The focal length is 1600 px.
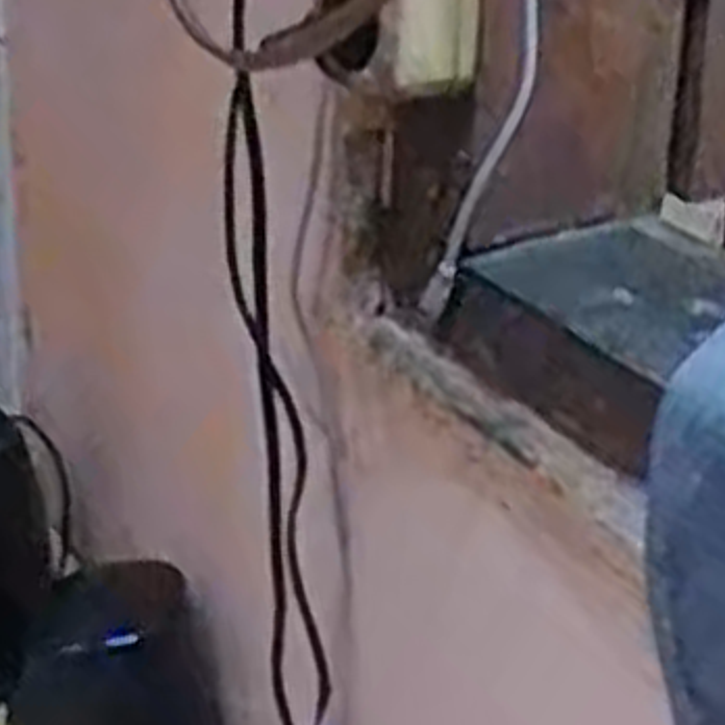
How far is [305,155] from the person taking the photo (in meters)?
0.646

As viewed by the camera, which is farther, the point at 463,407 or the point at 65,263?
the point at 65,263

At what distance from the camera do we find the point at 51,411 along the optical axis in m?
1.088

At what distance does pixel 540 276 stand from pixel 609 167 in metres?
0.058

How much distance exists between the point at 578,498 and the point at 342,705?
24.8 cm

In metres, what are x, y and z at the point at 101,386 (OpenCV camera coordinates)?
(-0.170, 0.015, 1.048)

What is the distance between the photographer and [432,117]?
628 mm

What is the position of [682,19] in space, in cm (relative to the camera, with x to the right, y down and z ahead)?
(13.2, -14.2, 65.3)

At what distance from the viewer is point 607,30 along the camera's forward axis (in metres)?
0.608

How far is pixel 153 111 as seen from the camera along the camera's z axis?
881 mm

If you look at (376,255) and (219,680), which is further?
(219,680)

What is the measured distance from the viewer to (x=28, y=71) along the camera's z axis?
1.000 m

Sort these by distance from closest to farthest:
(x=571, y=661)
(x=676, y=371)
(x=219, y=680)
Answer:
(x=676, y=371) < (x=571, y=661) < (x=219, y=680)

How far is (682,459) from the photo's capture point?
51.7 centimetres

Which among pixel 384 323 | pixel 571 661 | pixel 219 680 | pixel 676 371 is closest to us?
pixel 676 371

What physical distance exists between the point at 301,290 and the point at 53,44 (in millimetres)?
362

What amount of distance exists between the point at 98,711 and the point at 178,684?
4.3 centimetres

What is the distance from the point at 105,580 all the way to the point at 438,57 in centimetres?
41.0

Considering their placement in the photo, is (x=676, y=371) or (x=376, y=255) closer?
(x=676, y=371)

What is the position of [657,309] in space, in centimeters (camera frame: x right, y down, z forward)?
(10.8, -2.0, 58.7)

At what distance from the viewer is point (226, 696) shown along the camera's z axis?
2.857 feet

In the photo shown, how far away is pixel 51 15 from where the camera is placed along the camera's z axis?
947 millimetres

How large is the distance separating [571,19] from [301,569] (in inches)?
10.96
